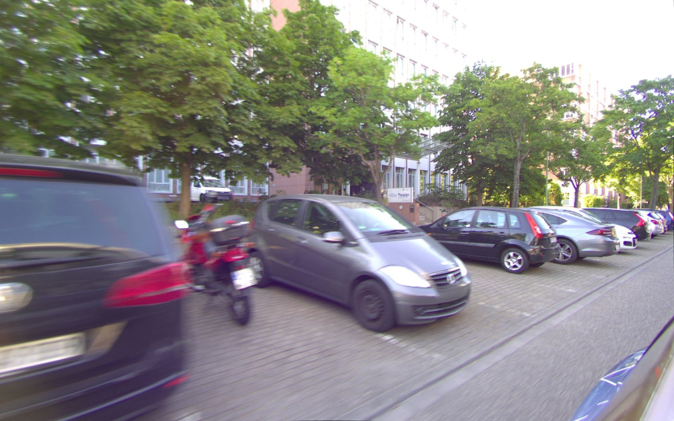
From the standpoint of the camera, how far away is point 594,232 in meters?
8.94

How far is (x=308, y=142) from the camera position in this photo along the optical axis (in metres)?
16.0

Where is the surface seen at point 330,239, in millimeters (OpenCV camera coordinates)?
(-26, 410, 4511)

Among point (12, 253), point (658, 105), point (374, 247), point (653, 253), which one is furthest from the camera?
point (658, 105)

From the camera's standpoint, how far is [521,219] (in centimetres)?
796

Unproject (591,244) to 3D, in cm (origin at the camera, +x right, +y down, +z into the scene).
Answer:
(668, 95, 899)

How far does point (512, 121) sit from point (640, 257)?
33.8ft

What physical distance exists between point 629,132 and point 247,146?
110 ft

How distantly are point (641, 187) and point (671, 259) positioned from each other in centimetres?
4721

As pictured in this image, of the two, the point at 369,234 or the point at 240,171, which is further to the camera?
the point at 240,171

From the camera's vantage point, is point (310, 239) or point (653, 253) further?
point (653, 253)

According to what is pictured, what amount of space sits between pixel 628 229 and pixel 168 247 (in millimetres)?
14368

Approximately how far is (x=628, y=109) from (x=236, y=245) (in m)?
38.4

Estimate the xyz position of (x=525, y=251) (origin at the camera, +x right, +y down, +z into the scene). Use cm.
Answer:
(429, 96, 774)

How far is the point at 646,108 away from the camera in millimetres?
25818

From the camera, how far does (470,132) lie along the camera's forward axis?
2446 cm

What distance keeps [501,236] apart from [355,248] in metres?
5.16

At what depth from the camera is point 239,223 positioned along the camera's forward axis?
12.7ft

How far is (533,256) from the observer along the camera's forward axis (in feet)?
25.2

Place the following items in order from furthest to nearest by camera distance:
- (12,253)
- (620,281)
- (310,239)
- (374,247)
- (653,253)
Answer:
(653,253)
(620,281)
(310,239)
(374,247)
(12,253)

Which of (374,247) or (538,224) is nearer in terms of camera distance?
(374,247)

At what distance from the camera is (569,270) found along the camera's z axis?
8343 mm

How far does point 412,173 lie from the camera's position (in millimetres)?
33703
